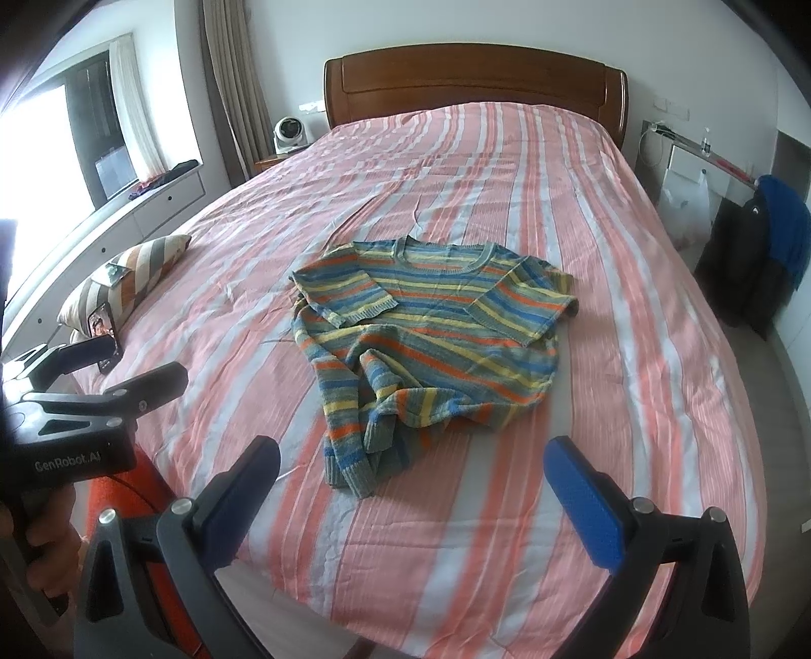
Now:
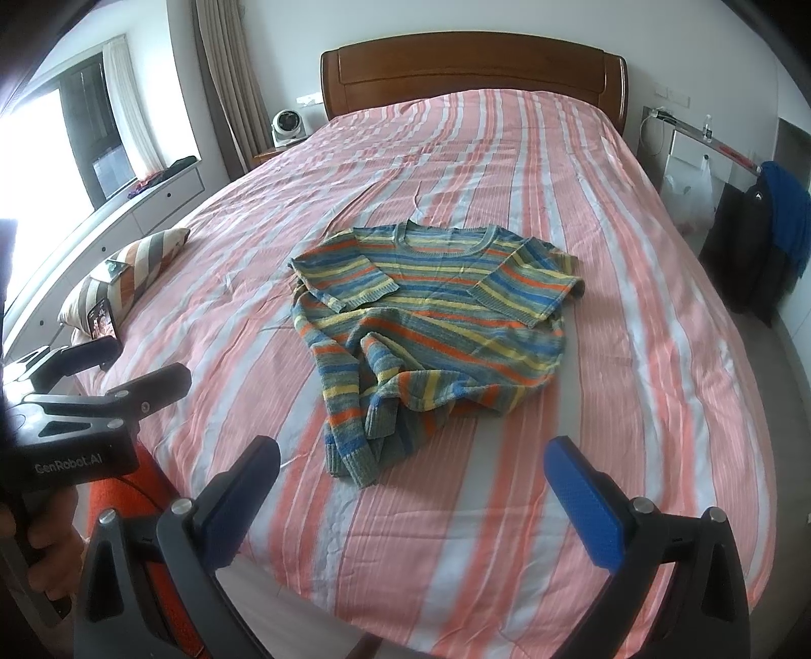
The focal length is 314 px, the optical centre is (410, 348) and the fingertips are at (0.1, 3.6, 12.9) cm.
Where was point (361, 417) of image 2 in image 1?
[360, 432]
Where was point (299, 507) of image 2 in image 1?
[298, 515]
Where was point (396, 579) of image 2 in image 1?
[392, 585]
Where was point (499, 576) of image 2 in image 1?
[490, 584]
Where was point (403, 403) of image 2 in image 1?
[400, 420]
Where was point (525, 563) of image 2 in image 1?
[515, 572]
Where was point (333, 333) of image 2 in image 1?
[333, 348]
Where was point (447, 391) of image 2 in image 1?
[443, 408]
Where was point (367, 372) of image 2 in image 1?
[366, 388]
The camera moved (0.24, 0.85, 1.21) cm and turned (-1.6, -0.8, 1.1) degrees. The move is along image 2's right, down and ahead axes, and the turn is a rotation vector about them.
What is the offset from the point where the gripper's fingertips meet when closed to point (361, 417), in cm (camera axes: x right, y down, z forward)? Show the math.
Same point in image 1: (360, 432)
Lens distortion: small
Without the rotation = (360, 432) rotated by (1.6, 0.8, -1.1) degrees = (366, 423)
Shift in y = 423 - 417 = 6 px, too small to triangulate
Depth by eye ≈ 26.4 cm
Right of the camera = (x - centre x) × depth / focal length = (361 - 410) × 26.4 / 314 = -4.1 cm
Down from the camera = (y - centre y) × depth / focal length = (417 - 348) × 26.4 / 314 = 5.8 cm
Offset = (right, down, depth) - fingertips = (-4.1, 5.8, 26.4) - (0.1, 3.6, 12.9) = (-4.2, 2.2, 13.5) cm
Between the fingers? no
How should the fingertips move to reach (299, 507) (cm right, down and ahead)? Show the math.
Same point in image 1: (298, 515)
Lens distortion: too large to triangulate
Depth by eye ≈ 26.3 cm
Right of the camera ≈ -10.8 cm
Down from the camera ≈ 15.4 cm
Offset = (right, down, depth) - fingertips = (-10.8, 15.4, 26.3) - (0.1, 3.6, 12.9) = (-10.9, 11.8, 13.4) cm
Between the fingers? no
